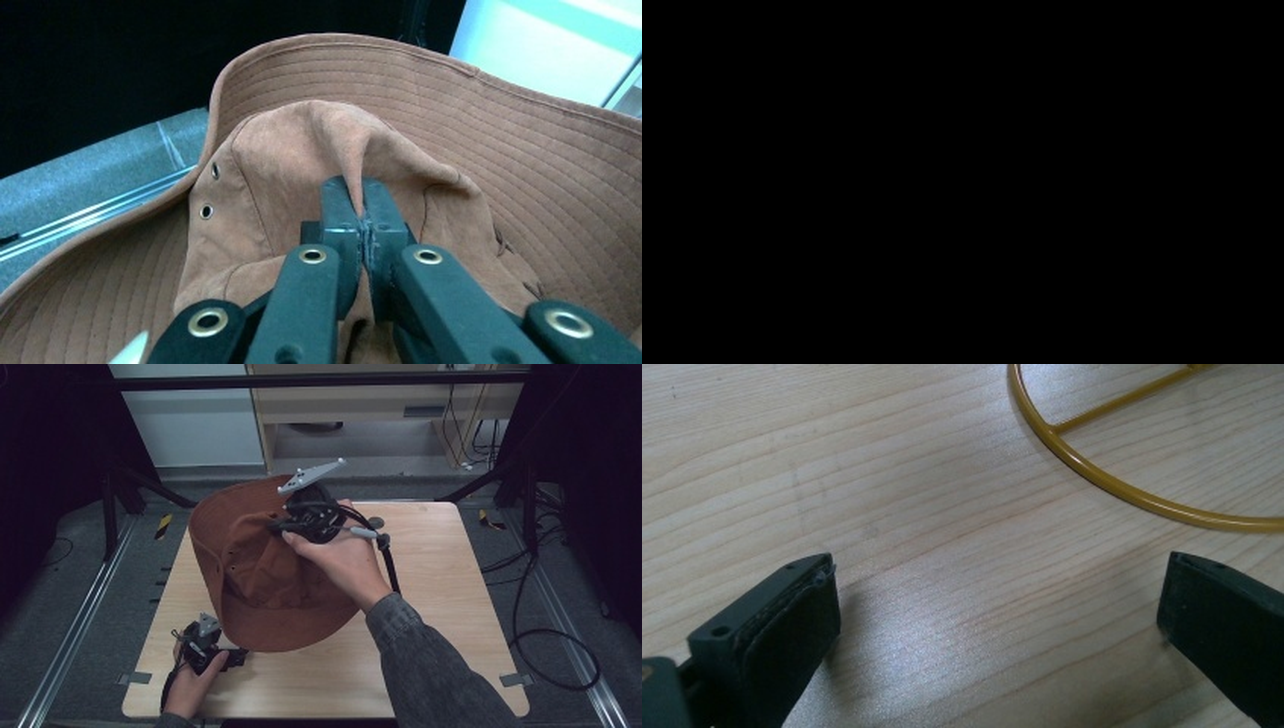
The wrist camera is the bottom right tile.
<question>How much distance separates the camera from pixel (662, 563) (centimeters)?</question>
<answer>11.3 cm</answer>
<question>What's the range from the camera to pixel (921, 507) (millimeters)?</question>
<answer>120 mm</answer>
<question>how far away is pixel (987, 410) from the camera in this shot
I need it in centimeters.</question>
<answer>13.6 cm</answer>
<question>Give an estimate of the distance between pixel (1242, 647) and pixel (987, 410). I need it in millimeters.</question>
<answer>114 mm</answer>
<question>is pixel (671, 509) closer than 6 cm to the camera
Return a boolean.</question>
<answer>False</answer>
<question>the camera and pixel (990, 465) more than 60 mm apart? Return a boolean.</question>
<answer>True</answer>
